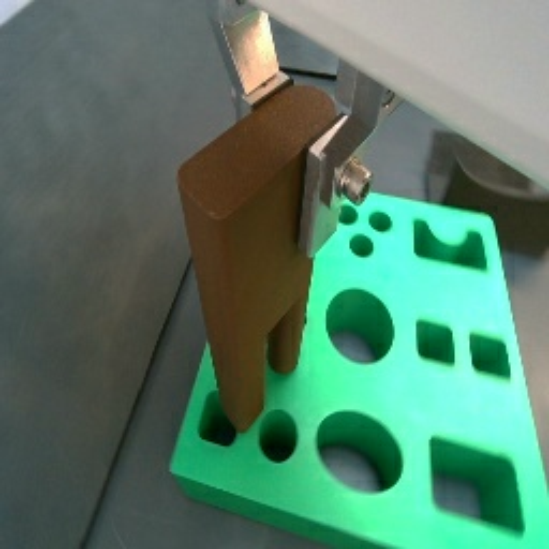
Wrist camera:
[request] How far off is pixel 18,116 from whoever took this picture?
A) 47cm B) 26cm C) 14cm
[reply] B
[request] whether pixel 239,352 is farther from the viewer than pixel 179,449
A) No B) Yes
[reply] A
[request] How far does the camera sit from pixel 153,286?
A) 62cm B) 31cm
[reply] B
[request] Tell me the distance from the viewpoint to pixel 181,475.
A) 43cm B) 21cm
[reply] B
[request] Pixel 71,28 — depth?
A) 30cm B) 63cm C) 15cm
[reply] A
